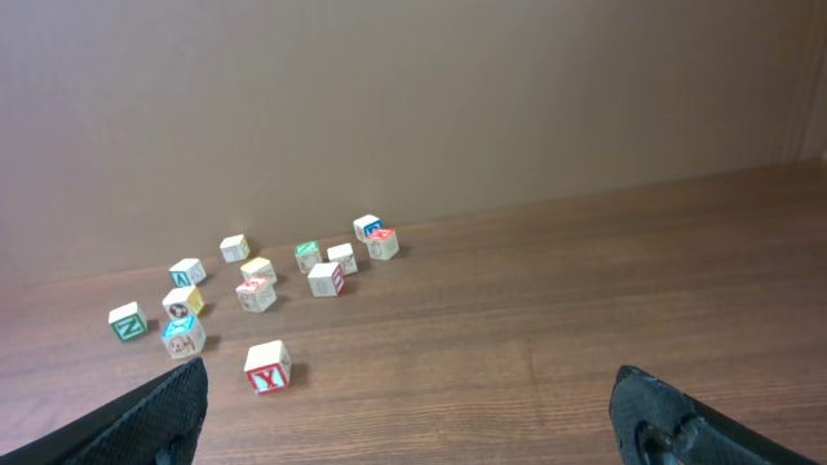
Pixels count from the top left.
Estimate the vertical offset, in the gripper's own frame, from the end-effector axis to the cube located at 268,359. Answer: 0.183 metres down
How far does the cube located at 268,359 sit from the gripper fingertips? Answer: 0.308 metres
